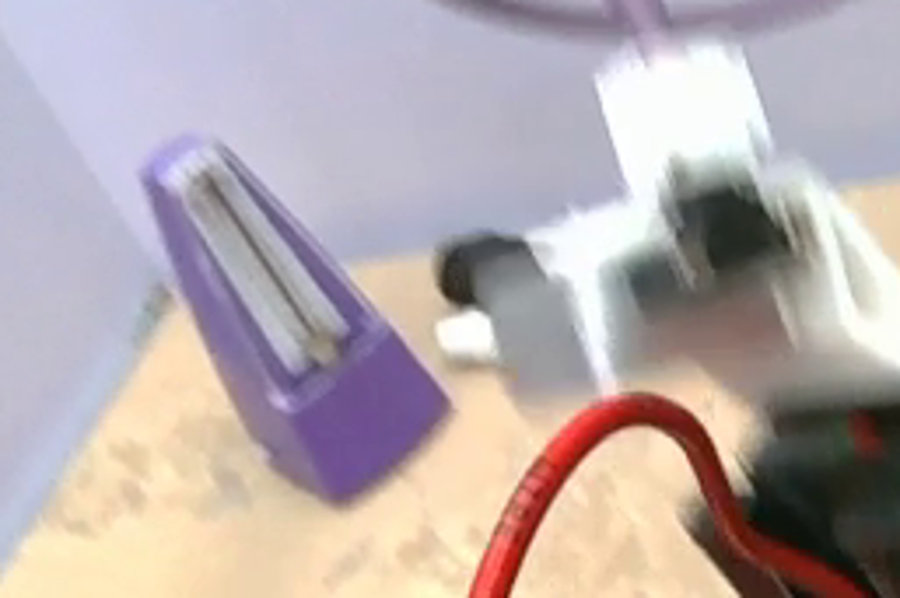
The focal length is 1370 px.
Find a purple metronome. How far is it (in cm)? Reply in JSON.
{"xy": [327, 386], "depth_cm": 74.4}
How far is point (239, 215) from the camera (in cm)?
71.2
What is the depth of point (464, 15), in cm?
84.0
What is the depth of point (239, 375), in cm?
77.4
